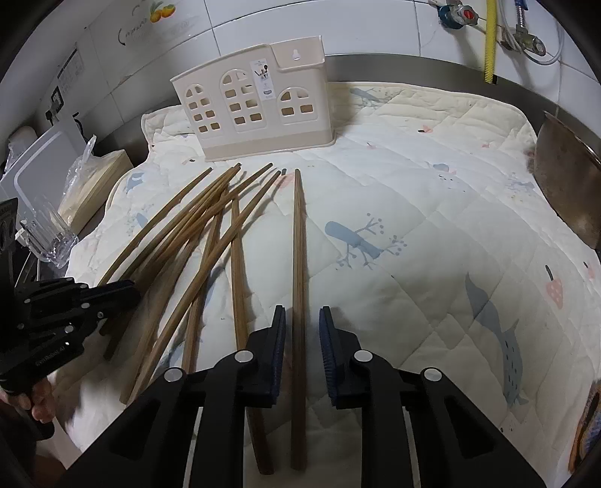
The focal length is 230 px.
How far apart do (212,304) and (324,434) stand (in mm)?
106

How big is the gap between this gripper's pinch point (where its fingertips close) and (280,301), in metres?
0.018

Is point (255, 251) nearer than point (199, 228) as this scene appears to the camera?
Yes

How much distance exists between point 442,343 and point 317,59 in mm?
309

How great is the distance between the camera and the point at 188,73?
0.188m

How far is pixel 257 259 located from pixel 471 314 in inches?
5.81

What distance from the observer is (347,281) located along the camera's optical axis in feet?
0.457

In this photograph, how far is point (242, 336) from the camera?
4.93 inches

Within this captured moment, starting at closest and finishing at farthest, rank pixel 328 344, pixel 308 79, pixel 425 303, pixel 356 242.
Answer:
pixel 328 344 → pixel 425 303 → pixel 356 242 → pixel 308 79

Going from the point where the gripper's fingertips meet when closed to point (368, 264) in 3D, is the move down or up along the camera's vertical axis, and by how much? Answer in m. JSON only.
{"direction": "up", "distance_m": 0.031}

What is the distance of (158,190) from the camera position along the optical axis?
0.282 meters

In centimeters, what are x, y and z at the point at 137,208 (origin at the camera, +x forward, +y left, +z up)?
(26.6, 23.2, 6.7)

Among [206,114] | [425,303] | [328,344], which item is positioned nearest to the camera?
[328,344]

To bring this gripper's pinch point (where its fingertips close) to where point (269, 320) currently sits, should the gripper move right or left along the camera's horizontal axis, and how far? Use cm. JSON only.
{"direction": "left", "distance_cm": 1.9}

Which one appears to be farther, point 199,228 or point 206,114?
point 206,114

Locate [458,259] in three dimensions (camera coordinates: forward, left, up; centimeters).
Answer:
(13.1, -10.8, -0.3)

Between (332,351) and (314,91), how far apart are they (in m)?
0.249

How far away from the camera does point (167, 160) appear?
342 millimetres

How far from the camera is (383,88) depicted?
260 millimetres

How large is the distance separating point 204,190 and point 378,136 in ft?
0.745

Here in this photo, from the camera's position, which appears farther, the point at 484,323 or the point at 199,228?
the point at 199,228

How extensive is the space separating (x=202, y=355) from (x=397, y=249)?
0.471 ft

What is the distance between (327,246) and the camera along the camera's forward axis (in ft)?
0.526

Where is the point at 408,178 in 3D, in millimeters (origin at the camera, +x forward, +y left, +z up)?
(195, -104, 73)

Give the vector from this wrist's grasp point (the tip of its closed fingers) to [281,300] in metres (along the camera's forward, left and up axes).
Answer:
(0.010, 0.012, 0.009)

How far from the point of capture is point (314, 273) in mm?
148

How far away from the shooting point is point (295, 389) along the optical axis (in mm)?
101
